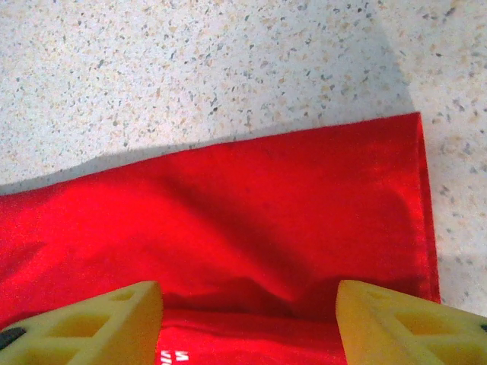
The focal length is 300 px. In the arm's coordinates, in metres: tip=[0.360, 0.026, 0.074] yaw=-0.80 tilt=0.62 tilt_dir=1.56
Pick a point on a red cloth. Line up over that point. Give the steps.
Red cloth: pixel (249, 230)
Spot straight below the gripper: (302, 252)
Gap right in the picture: about -0.028 m
Gap up in the picture: about 0.009 m
Picture right, in the arm's axes = (cos(yaw), sin(yaw)) = (cos(-0.80), sin(-0.80)) = (0.697, -0.717)
Picture up, in the arm's axes = (-sin(yaw), cos(yaw)) = (0.717, 0.697)
Move = gap right * picture right + gap up * picture up = -0.028 * (0.697, -0.717) + 0.009 * (0.717, 0.697) = (-0.013, 0.026) m
New position = tip + move = (0.360, 0.026) + (-0.013, 0.026) = (0.347, 0.052) m
Length of the move = sqrt((-0.013)^2 + 0.026^2) = 0.029 m
Lined up already (within 0.02 m)? 0.029 >= 0.02, so no
